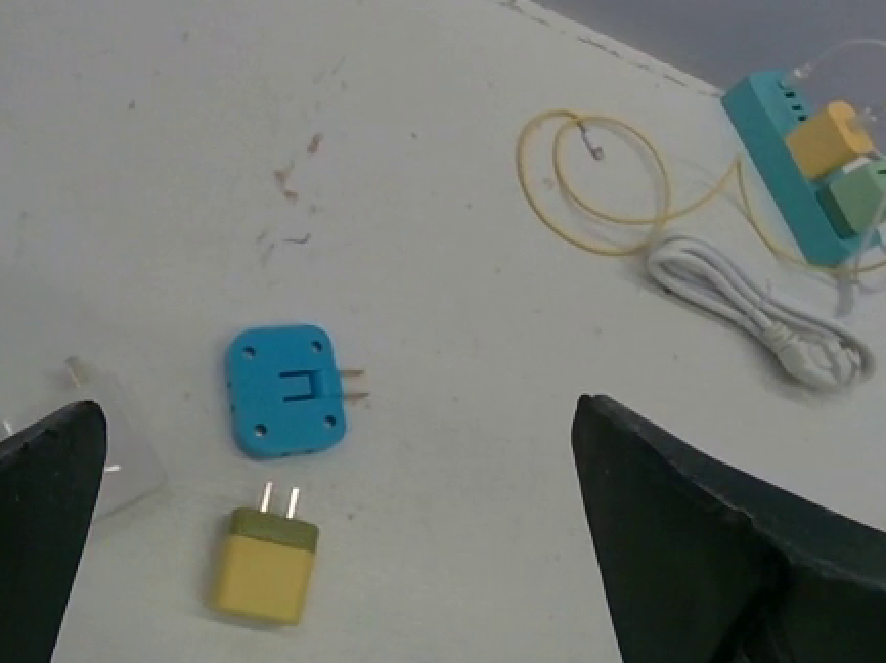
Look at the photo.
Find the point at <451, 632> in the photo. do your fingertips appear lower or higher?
The fingertips are higher in the photo.

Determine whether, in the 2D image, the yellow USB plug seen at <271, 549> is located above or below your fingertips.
The yellow USB plug seen at <271, 549> appears below the fingertips in the 2D image.

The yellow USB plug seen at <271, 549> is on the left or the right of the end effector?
Left, no doubt.

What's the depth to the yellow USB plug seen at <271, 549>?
It's about 354 millimetres away.

